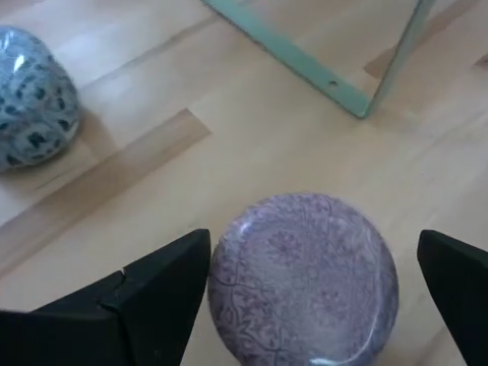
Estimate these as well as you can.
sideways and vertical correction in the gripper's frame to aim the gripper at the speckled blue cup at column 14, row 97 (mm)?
124 millimeters to the left, then 44 millimeters up
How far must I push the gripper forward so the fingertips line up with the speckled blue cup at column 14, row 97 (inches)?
1.7 inches
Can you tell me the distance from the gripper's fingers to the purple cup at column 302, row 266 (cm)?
2.2 centimeters
